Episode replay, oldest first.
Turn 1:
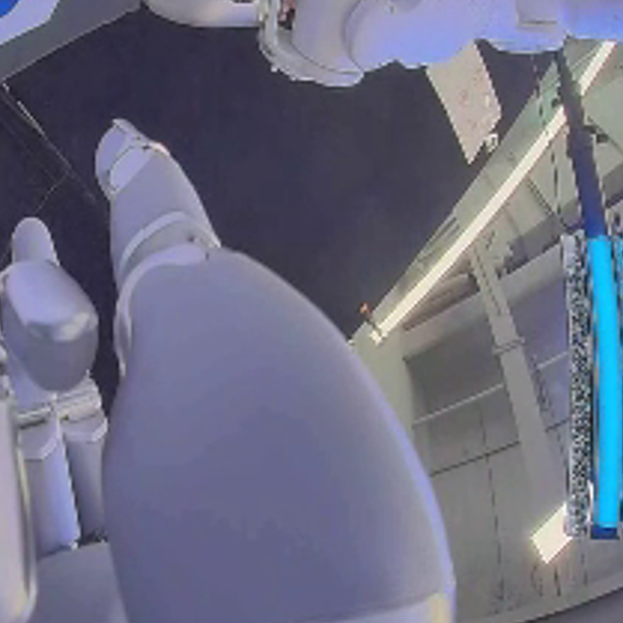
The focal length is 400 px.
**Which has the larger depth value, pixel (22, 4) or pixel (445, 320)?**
Pixel (445, 320) sits farther back.

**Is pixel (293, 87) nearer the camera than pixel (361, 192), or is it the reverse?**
That would be pixel (293, 87).

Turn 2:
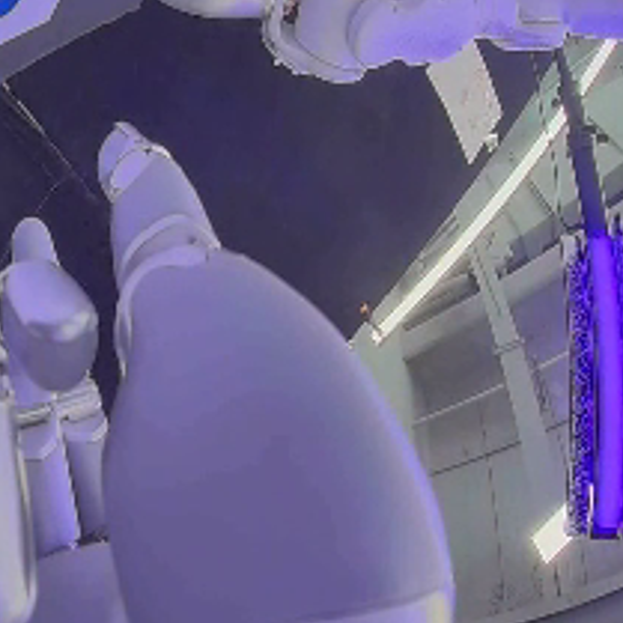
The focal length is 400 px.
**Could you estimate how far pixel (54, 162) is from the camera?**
About 974 millimetres from the camera.

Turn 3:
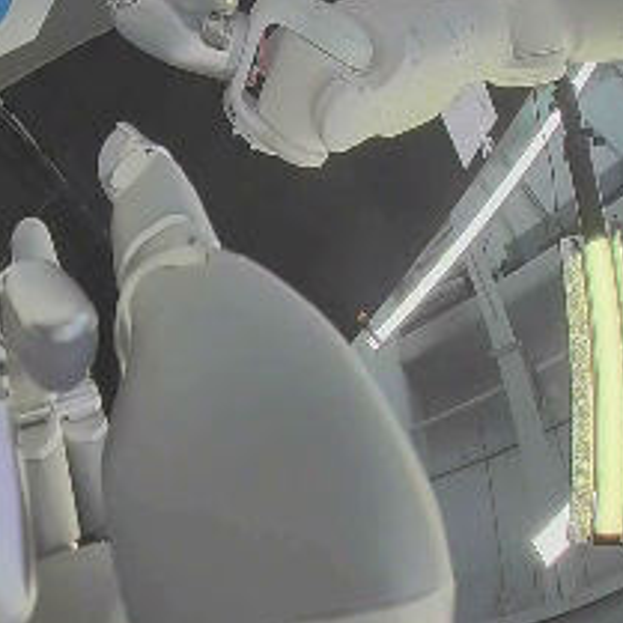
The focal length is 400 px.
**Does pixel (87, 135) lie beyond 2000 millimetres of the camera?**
no

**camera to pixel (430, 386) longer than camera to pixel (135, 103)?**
yes

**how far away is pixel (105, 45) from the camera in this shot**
Somewhere near 877 millimetres.

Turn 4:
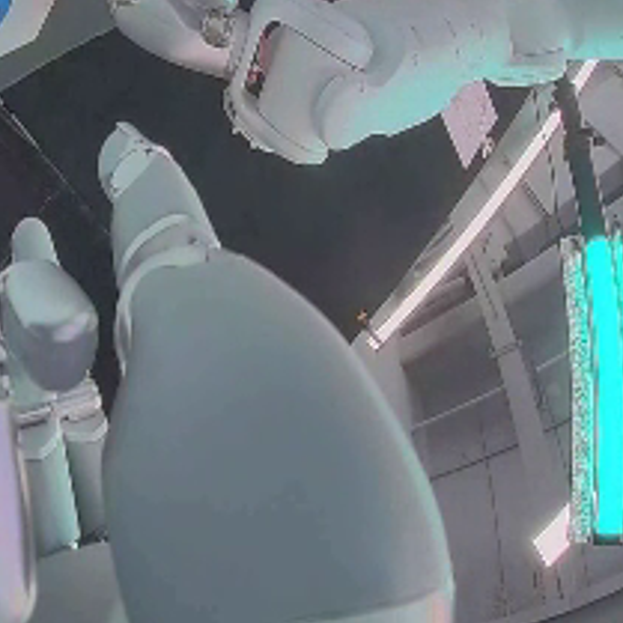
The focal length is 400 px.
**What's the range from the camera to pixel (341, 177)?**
Close to 1183 millimetres.

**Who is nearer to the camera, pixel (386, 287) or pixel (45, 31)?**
Should be pixel (45, 31).

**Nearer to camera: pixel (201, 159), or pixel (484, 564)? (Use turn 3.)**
It's pixel (201, 159).

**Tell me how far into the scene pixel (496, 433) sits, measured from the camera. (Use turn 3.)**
Approximately 2788 millimetres.

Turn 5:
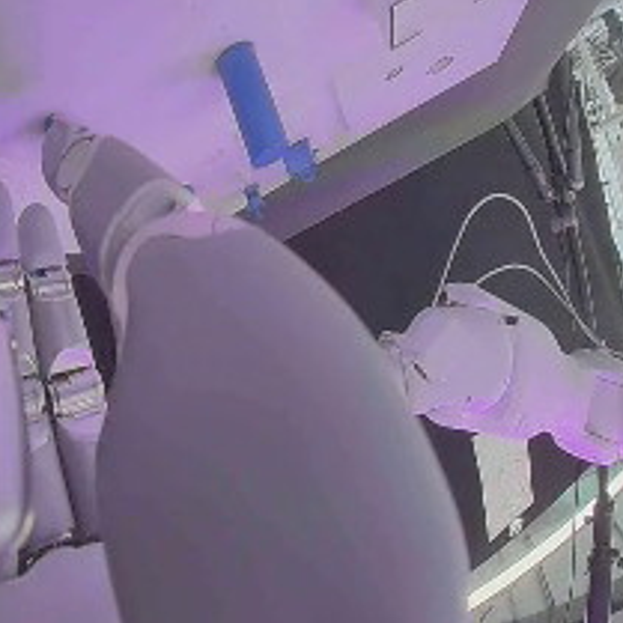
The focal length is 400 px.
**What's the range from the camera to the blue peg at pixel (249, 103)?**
The depth is 143 millimetres.

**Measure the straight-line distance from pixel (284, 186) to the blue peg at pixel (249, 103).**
About 316 millimetres.

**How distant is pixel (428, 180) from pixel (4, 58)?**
Around 781 millimetres.

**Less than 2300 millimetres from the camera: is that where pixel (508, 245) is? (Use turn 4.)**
no

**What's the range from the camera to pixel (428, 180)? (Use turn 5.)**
I'd estimate 790 millimetres.

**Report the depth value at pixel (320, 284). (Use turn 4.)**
Close to 1277 millimetres.

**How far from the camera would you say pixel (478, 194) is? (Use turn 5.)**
Depth: 790 millimetres.

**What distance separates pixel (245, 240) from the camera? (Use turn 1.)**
It's about 1175 millimetres away.

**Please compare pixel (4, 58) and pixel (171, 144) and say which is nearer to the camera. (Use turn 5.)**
Pixel (4, 58) is the nearer one.

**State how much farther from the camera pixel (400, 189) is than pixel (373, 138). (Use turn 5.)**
That's about 366 millimetres.

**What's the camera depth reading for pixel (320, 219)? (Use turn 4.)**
It's 1207 millimetres away.

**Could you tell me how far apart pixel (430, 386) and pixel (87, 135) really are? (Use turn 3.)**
2774 millimetres

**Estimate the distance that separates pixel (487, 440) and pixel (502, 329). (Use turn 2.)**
Roughly 611 millimetres.

